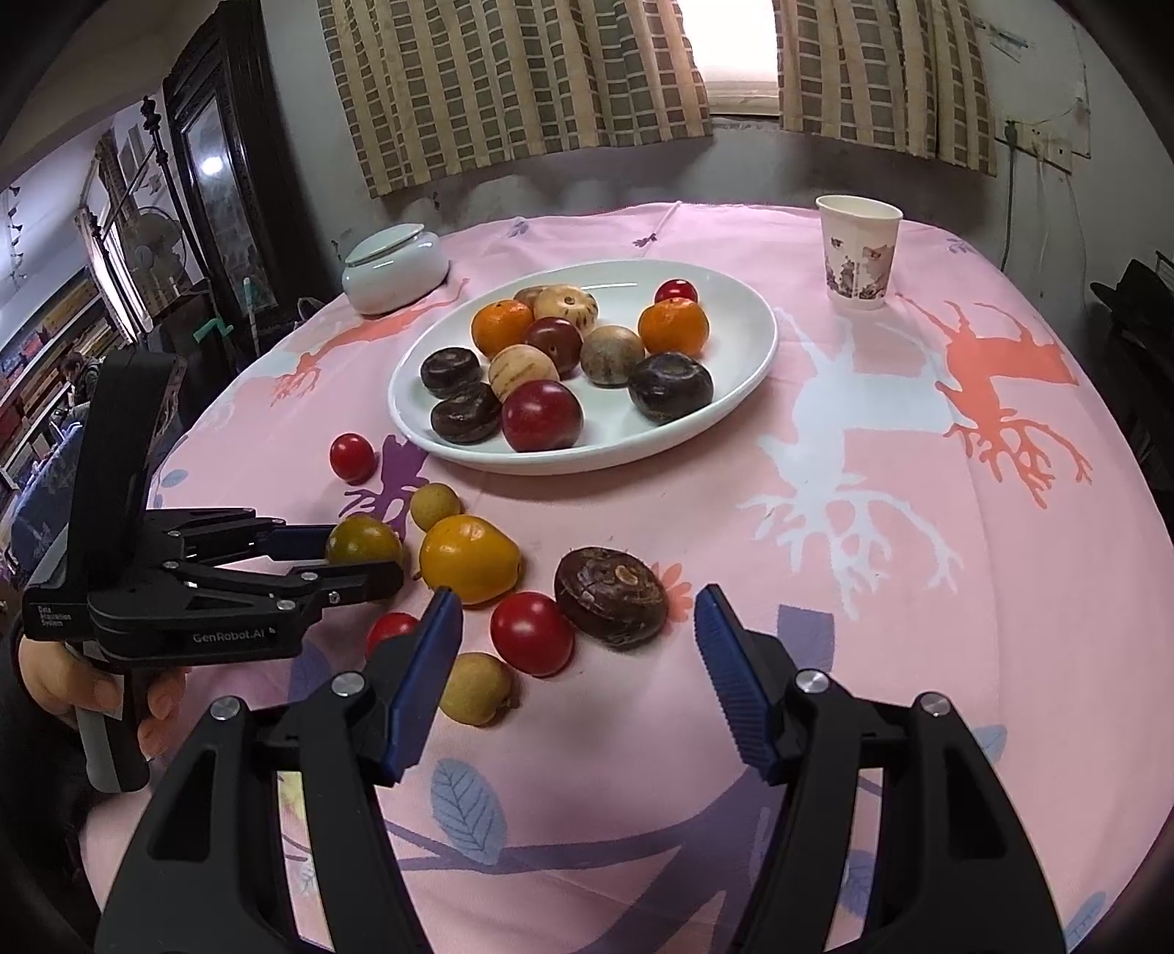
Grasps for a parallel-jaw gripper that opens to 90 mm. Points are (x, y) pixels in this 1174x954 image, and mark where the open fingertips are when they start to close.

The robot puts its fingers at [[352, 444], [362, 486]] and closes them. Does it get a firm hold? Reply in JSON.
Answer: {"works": true}

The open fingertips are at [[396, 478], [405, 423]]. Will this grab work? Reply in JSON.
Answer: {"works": false, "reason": "misses"}

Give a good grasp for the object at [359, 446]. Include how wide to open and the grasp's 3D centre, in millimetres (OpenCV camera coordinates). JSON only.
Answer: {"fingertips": [[327, 487], [385, 440]], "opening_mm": 50, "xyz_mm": [-147, -10, 269]}

